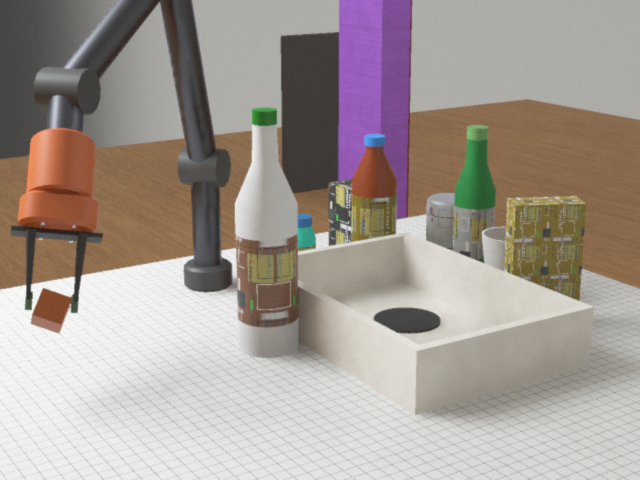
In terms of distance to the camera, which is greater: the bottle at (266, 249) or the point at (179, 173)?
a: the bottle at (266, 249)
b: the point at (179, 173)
b
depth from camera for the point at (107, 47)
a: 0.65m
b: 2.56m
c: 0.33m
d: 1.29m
d
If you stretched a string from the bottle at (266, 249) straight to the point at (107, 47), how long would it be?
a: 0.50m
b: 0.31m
b
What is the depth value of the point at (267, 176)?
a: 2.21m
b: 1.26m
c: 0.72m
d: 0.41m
b
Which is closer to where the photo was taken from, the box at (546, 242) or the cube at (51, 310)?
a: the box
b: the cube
b
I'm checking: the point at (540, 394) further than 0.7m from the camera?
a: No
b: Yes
b
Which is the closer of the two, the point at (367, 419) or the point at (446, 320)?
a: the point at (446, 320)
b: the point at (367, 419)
b
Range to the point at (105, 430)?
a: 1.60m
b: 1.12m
b
